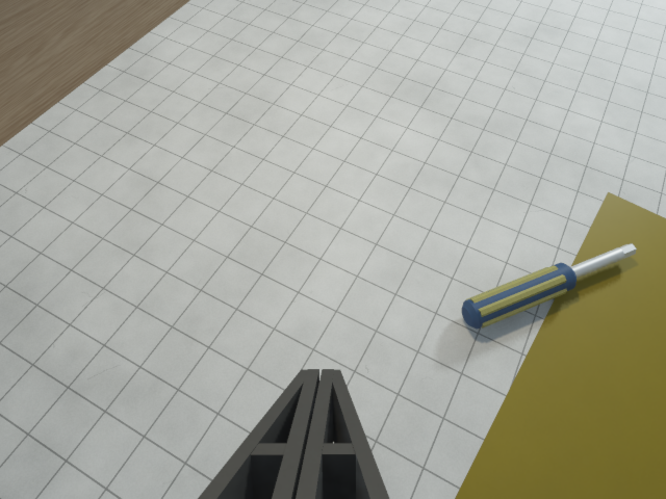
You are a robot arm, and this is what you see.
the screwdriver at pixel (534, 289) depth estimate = 25cm
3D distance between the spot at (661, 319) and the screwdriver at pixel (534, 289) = 9cm
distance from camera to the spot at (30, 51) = 167cm
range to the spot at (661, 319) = 26cm
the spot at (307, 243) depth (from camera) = 30cm
